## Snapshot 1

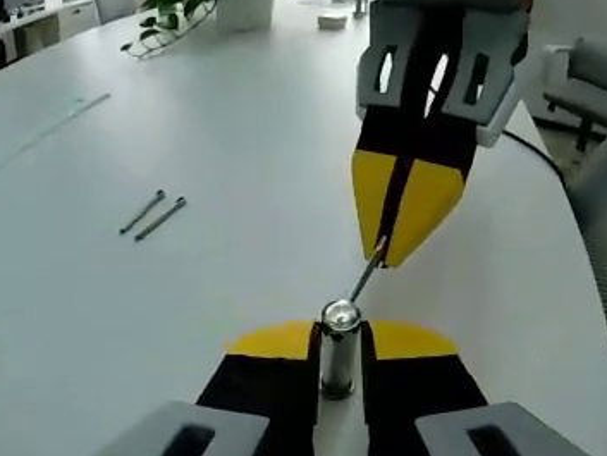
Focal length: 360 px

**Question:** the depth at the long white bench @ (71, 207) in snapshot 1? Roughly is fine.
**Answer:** 263 millimetres, roughly.

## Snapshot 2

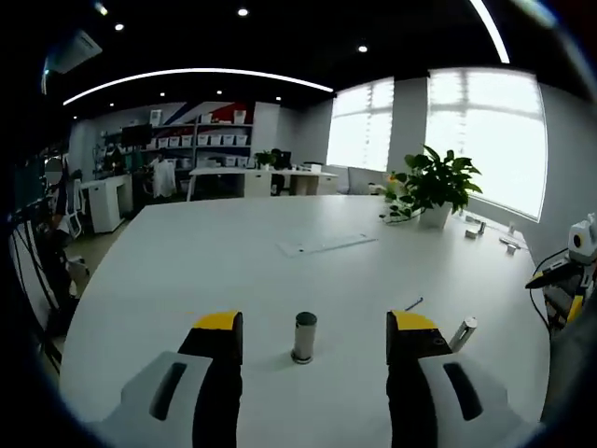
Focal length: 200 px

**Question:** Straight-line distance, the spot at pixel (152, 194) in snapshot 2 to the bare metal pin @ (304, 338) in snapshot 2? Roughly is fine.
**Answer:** Straight line: 4261 millimetres.

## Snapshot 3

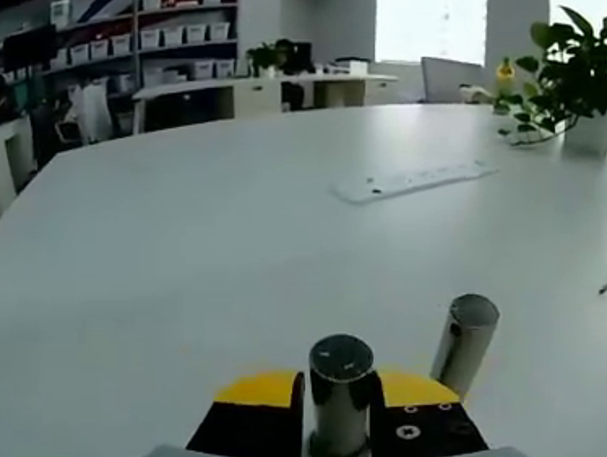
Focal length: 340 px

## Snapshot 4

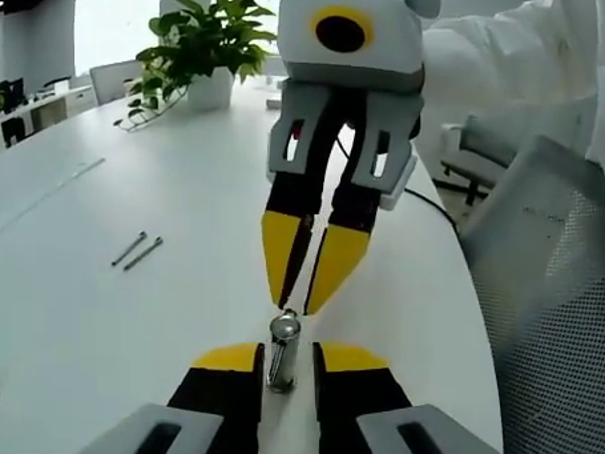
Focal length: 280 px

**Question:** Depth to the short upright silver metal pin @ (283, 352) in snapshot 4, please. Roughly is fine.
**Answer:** It's about 122 millimetres away.

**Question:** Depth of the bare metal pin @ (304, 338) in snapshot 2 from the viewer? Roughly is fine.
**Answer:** Close to 164 millimetres.

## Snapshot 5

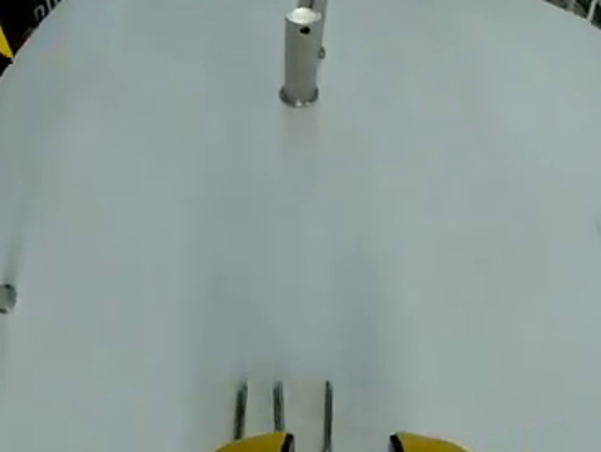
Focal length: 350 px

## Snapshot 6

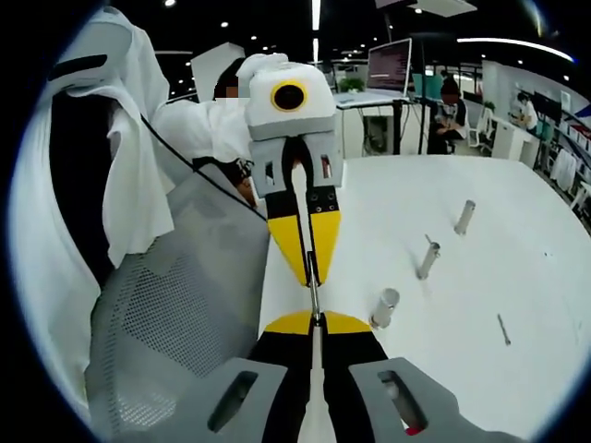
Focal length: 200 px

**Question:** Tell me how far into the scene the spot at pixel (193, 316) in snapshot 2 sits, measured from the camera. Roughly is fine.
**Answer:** I'd say 210 millimetres.

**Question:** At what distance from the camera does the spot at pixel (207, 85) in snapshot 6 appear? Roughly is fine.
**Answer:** Maybe 2943 millimetres.

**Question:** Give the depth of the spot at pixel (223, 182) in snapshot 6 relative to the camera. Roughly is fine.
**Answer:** Roughly 308 millimetres from the viewpoint.

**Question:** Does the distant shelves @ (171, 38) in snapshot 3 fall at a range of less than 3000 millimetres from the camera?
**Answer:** No

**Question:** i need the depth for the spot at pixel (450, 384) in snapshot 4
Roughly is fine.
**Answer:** Roughly 156 millimetres.

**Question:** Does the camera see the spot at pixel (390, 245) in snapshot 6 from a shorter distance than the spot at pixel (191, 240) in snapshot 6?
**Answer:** No

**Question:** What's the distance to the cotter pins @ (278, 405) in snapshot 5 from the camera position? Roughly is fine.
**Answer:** 144 millimetres.

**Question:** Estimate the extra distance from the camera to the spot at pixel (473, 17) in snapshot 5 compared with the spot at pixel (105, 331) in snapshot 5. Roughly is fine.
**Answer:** Around 163 millimetres deeper.

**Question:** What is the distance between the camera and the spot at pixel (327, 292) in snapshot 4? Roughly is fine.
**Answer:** Around 132 millimetres.

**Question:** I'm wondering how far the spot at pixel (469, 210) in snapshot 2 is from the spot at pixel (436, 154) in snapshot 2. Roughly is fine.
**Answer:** Roughly 1732 millimetres.

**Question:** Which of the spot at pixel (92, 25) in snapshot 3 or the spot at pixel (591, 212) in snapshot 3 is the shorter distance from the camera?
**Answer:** It looks like the spot at pixel (591, 212) in snapshot 3 is nearer.

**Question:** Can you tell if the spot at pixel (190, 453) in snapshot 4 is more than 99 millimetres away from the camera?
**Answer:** No

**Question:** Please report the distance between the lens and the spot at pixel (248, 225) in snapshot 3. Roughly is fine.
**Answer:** Somewhere near 315 millimetres.

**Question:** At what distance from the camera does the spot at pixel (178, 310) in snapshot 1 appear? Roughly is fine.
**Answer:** About 199 millimetres from the camera.

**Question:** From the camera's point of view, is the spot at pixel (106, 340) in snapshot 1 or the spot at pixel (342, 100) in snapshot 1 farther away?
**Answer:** The spot at pixel (342, 100) in snapshot 1 is more distant.

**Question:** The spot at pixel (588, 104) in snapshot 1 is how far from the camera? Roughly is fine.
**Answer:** I'd estimate 1197 millimetres.

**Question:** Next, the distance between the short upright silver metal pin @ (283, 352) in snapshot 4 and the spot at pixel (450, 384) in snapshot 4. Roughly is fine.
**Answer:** It's about 129 millimetres.

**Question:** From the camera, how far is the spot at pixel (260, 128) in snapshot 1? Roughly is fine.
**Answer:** 359 millimetres or so.

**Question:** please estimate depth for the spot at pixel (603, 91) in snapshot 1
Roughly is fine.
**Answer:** Depth: 1335 millimetres.

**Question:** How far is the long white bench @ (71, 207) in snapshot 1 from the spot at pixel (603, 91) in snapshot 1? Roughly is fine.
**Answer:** Roughly 2167 millimetres.

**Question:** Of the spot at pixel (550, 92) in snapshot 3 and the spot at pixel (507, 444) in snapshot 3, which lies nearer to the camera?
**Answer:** The spot at pixel (507, 444) in snapshot 3 sits closer.

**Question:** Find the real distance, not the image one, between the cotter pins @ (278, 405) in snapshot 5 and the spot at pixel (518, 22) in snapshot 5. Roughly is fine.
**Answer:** About 504 millimetres apart.

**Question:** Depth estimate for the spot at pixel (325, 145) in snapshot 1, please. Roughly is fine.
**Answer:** It's roughly 334 millimetres from the lens.

